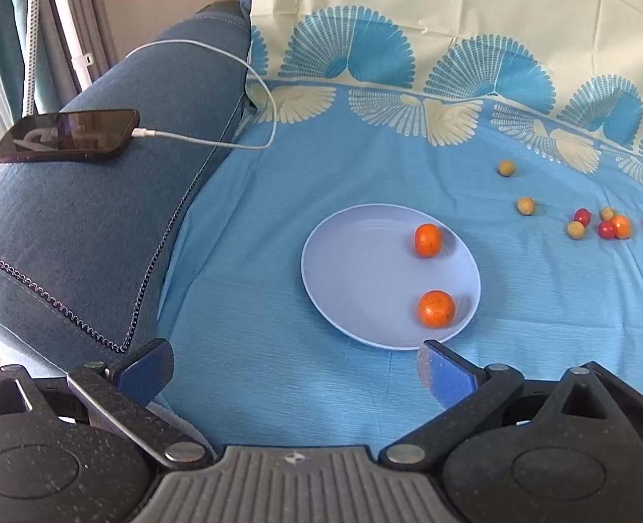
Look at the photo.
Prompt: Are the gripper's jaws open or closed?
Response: The gripper is open, with its two jaws spread wide apart.

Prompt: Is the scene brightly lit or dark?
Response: Brightly lit

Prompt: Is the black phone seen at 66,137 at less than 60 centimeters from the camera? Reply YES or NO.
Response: YES.

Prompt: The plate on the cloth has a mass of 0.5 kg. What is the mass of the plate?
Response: 0.5 kg

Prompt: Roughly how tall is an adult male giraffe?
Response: An adult male giraffe is roughly 5 to 5.5 metres tall.

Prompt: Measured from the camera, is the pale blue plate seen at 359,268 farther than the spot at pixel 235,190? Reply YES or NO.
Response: NO.

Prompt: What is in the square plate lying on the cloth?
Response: The plate is round; it holds two small orange fruits or balls.

